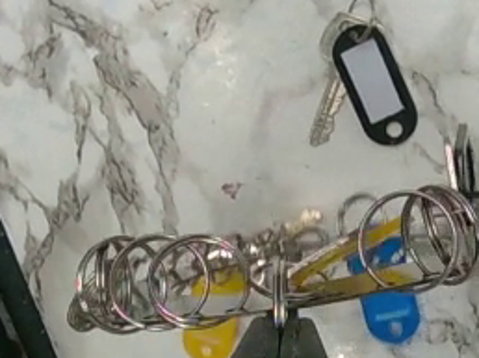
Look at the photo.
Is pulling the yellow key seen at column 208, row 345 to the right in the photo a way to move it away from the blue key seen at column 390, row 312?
no
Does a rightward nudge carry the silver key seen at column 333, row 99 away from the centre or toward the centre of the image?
away from the centre
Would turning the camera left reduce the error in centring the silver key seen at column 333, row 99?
no
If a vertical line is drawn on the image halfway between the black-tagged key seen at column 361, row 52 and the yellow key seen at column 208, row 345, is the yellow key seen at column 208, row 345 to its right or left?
left
